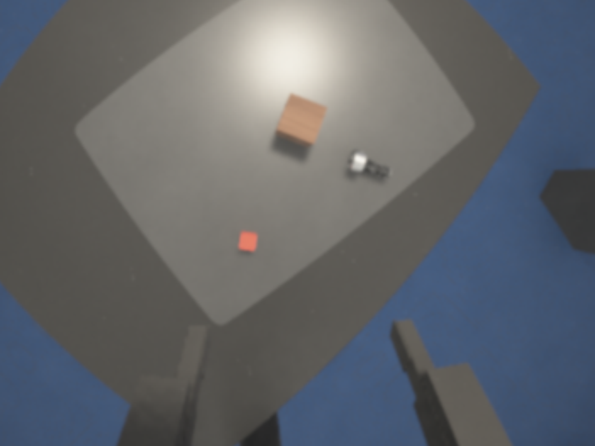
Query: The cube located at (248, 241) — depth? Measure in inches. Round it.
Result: Depth: 18 in.
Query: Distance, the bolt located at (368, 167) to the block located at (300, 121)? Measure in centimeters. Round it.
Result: Roughly 11 cm in a straight line.
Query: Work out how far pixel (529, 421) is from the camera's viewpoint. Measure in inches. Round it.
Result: Around 66 in.
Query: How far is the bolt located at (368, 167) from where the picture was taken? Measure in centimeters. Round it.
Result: 47 cm, roughly.
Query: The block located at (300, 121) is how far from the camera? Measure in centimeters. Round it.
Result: That's 42 cm.
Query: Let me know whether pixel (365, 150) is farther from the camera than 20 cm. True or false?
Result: true
